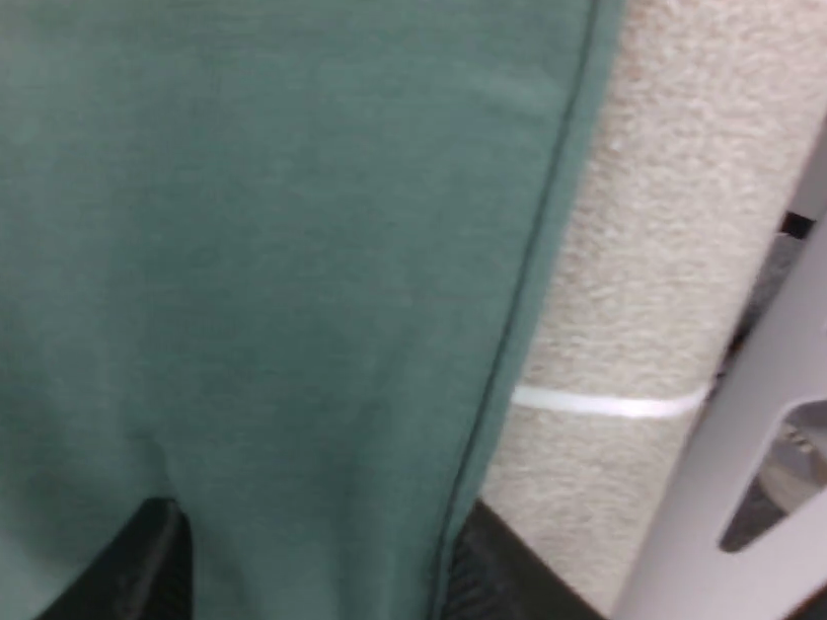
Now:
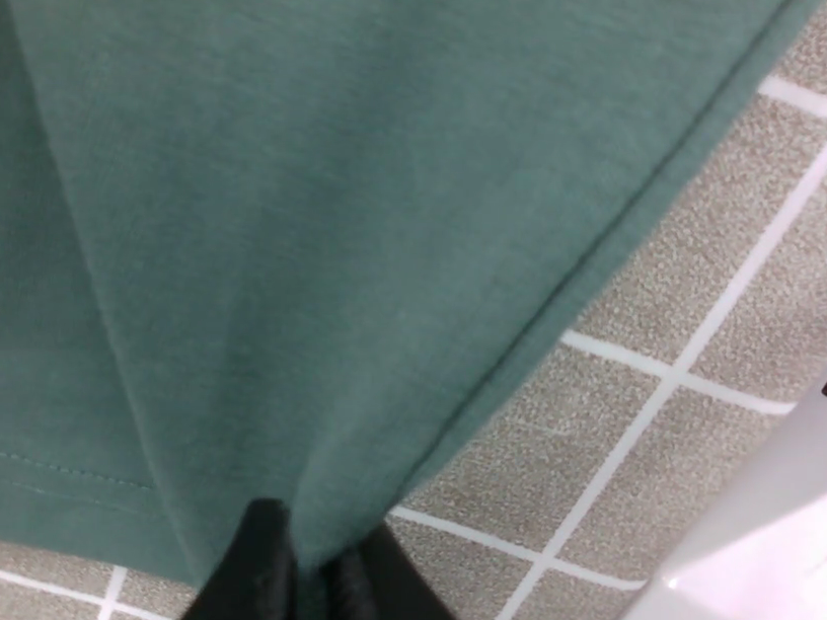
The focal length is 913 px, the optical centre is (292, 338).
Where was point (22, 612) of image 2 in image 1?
out of view
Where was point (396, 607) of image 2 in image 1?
on the gripper
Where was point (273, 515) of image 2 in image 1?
on the gripper
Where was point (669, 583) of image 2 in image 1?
out of view
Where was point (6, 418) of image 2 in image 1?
out of view
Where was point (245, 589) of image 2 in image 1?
on the gripper
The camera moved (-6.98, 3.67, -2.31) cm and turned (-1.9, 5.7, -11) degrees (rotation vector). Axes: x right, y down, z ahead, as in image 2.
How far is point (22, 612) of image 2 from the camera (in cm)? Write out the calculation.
In image 1: out of view, so can't triangulate
Estimated depth ≈ 19.1 cm
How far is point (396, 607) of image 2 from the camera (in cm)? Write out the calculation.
In image 1: it moves with the camera, so can't triangulate
Estimated depth ≈ 8.7 cm
